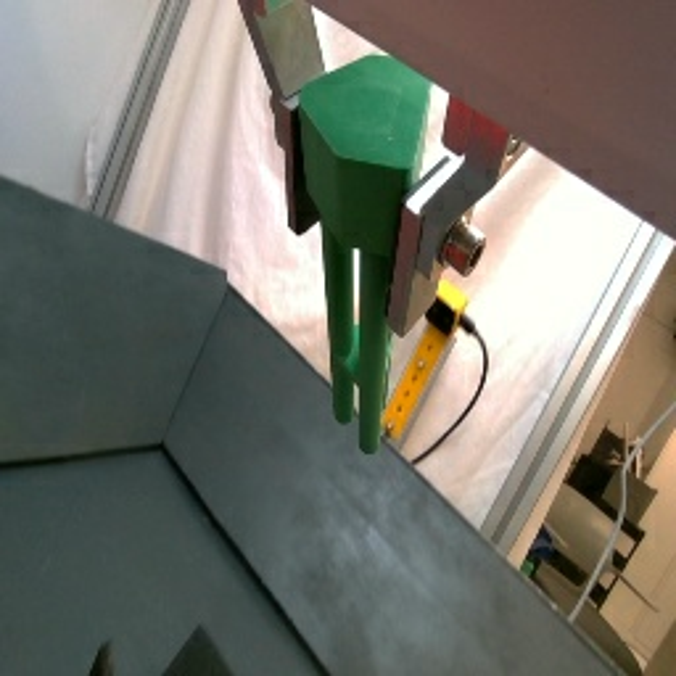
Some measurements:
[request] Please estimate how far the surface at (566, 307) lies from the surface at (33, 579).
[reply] 24.3 inches
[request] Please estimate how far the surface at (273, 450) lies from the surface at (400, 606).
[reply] 8.0 inches
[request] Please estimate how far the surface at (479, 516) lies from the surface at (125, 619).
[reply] 17.4 inches
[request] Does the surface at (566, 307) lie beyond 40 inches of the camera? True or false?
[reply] false
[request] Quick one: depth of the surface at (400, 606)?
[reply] 17.3 inches
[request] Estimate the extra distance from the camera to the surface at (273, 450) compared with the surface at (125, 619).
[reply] 7.5 inches
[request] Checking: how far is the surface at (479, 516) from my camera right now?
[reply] 22.4 inches
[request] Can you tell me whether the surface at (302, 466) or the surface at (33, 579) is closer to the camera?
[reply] the surface at (33, 579)
